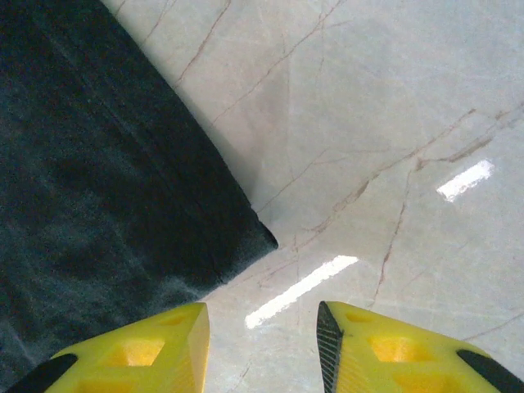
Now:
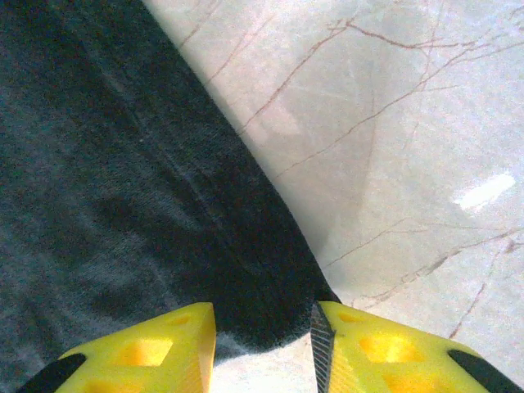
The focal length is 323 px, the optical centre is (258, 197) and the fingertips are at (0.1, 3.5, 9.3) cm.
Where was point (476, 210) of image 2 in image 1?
[384, 134]
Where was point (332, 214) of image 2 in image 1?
[264, 152]
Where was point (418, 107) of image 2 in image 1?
[322, 44]
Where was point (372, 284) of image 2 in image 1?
[308, 216]
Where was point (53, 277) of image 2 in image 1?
[20, 244]
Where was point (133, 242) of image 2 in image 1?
[91, 201]
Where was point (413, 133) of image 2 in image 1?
[321, 68]
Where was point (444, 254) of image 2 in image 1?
[365, 179]
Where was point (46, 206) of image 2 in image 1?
[13, 174]
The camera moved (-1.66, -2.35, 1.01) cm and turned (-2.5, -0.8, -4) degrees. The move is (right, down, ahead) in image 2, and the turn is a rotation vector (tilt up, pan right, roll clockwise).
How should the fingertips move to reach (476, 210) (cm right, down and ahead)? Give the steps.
Same point in image 1: (384, 134)
Lens distortion: small
Without the rotation = (384, 134) rotated by (2.5, 0.8, 4) degrees = (395, 128)
Parallax in y = 128 - 210 = -82 px
Pixels from centre = 128 - 197 = -69 px
Depth = (focal length · move down - pixels from centre · move ahead) / parallax = (323 · (-2.35) - (-69) · 1.01) / (-82) = (-759.05 - (-69.69)) / (-82) = -689.36 / (-82) = 8.4 cm
Right of the camera = (x - centre x) · depth / focal length = (476 - 258) · 8.4 / 323 = 5.7 cm
Down from the camera = (y - centre y) · depth / focal length = (210 - 197) · 8.4 / 323 = 0.3 cm
From the fingertips = (right, down, depth) - fingertips = (5.7, 0.3, 8.4) - (0.1, 3.5, 9.3) = (5.6, -3.2, -0.9) cm
Between the fingers? no
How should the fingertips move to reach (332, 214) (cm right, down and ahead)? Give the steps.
Same point in image 1: (264, 152)
Lens distortion: small
Without the rotation = (264, 152) rotated by (2.5, 0.8, 4) degrees = (272, 138)
Parallax in y = 138 - 214 = -76 px
Pixels from centre = 138 - 197 = -59 px
Depth = (focal length · move down - pixels from centre · move ahead) / parallax = (323 · (-2.35) - (-59) · 1.01) / (-76) = (-759.05 - (-59.59)) / (-76) = -699.46 / (-76) = 9.2 cm
Right of the camera = (x - centre x) · depth / focal length = (332 - 258) · 9.2 / 323 = 2.1 cm
Down from the camera = (y - centre y) · depth / focal length = (214 - 197) · 9.2 / 323 = 0.5 cm
From the fingertips = (right, down, depth) - fingertips = (2.1, 0.5, 9.2) - (0.1, 3.5, 9.3) = (2.0, -3.0, -0.1) cm
Between the fingers? no
